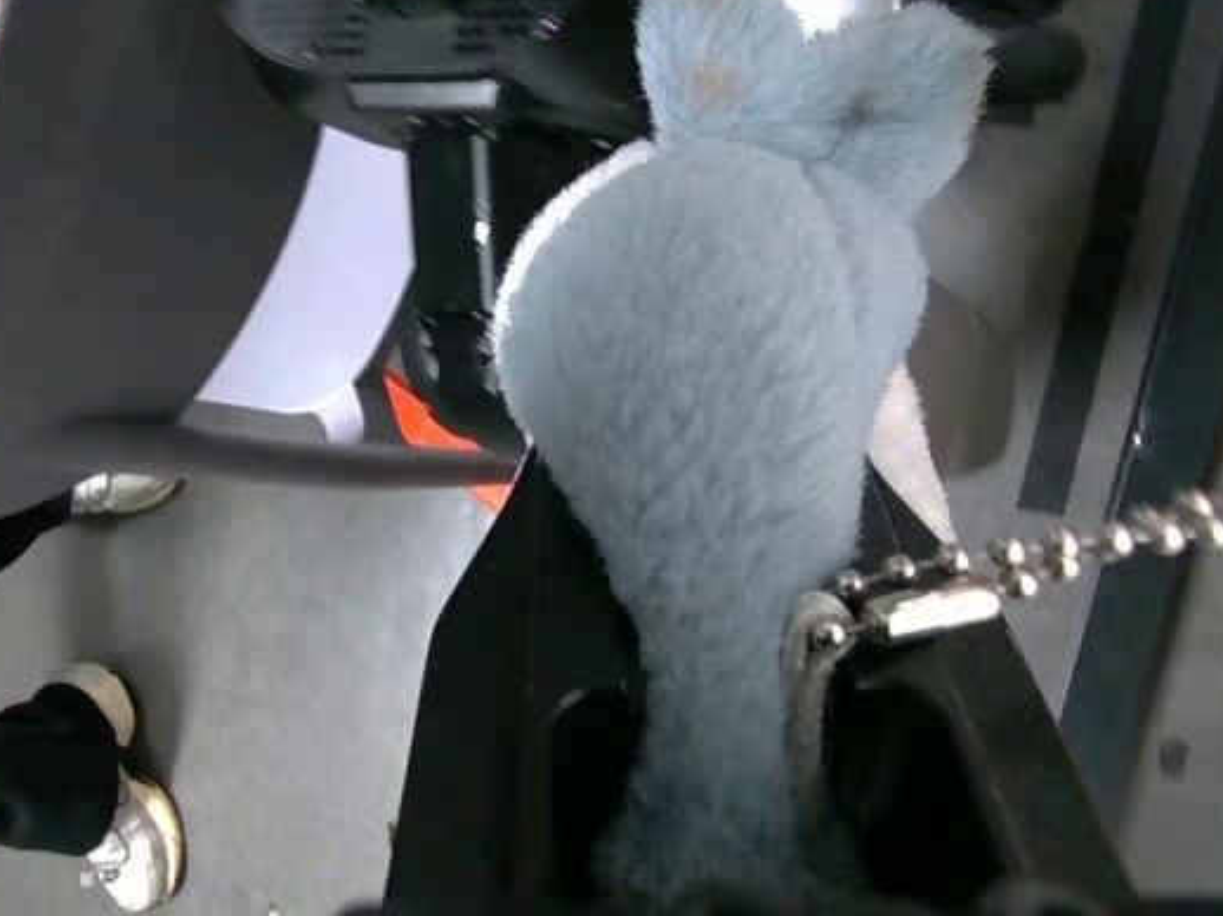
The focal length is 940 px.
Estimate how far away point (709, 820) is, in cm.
6.3
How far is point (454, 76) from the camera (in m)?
0.176
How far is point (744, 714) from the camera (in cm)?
6.4
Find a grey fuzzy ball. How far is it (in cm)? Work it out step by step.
Location: (740, 397)
Opposite edges: (505, 395), (863, 468)
Span in the image = √((863 - 505)² + (468 - 395)²) = 365 px
Actual span ≈ 2.8 cm
Depth = focal length · actual span / span in the image = 940 · 2.8 / 365 = 7.2 cm
